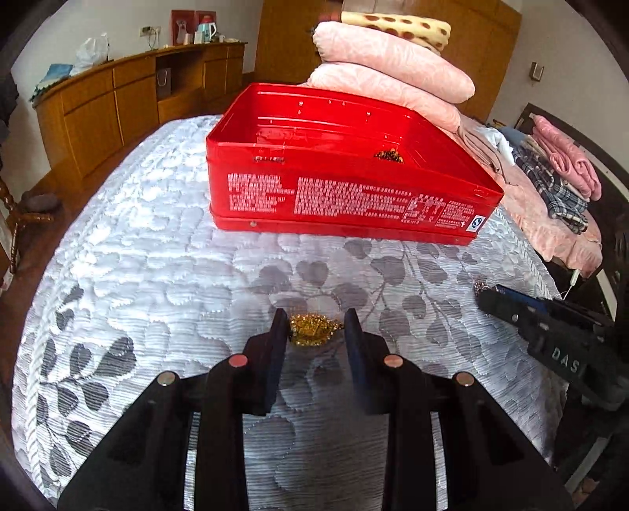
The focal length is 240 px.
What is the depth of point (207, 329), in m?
0.12
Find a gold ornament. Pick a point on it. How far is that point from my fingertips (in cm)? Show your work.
Where the fingertips would meet: pixel (315, 321), depth ≈ 13.1 cm
Gold ornament: pixel (311, 329), depth ≈ 11.8 cm
Ahead = object depth − fingertip depth = 11.8 − 13.1 = -1.3 cm
Right of the fingertips ≈ -0.2 cm
Down from the fingertips ≈ 0.1 cm
Distance = √(ahead² + right² + down²) = √((-1.3)² + (-0.2)² + 0.1²) = 1.3 cm
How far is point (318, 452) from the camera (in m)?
0.09
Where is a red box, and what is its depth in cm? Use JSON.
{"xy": [291, 162], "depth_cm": 13.0}
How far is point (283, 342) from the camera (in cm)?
9.9
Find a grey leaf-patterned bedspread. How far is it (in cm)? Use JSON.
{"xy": [145, 290], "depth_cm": 12.3}
